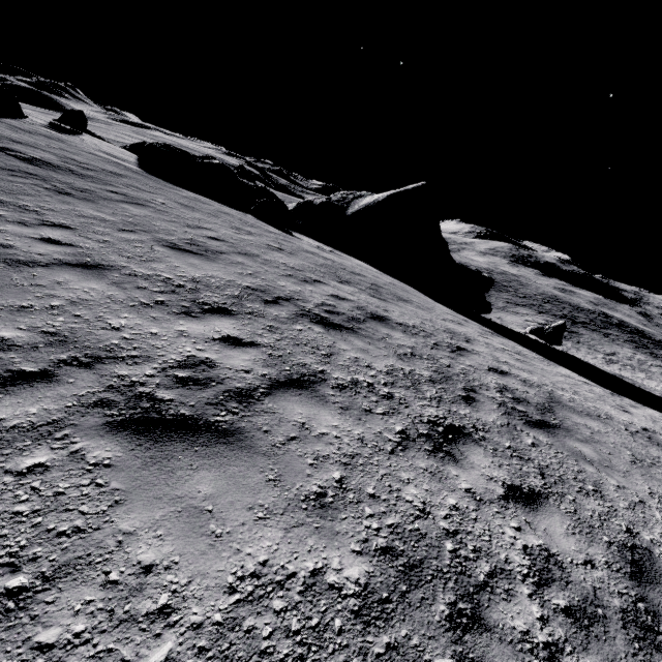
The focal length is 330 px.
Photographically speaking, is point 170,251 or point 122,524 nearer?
point 122,524

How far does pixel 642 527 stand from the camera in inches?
157

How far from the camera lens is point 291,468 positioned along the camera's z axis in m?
3.08

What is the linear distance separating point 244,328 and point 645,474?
681cm

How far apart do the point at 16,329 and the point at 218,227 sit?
8432 mm

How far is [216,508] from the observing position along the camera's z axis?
2520mm

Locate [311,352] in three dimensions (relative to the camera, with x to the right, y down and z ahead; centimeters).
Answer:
(-31, 34, 536)

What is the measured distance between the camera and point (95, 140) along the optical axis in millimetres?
21797

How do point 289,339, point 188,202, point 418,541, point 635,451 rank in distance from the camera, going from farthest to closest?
point 188,202
point 635,451
point 289,339
point 418,541

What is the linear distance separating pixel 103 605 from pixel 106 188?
40.4ft

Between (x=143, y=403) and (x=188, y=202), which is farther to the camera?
(x=188, y=202)

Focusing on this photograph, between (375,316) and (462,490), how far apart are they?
5146 mm

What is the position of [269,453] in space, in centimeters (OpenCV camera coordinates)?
(-59, 117, 315)

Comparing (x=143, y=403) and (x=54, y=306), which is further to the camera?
(x=54, y=306)

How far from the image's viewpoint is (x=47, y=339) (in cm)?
360

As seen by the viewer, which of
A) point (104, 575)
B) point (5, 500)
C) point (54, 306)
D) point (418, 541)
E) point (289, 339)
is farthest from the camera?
point (289, 339)

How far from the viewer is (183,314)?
5086mm

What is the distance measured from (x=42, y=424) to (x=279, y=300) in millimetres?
4670

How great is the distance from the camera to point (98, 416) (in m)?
2.93

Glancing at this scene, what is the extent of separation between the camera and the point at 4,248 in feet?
16.8

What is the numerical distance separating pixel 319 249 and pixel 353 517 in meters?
13.2

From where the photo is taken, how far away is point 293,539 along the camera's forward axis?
249 cm

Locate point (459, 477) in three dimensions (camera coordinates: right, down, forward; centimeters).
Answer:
(145, 165, 373)
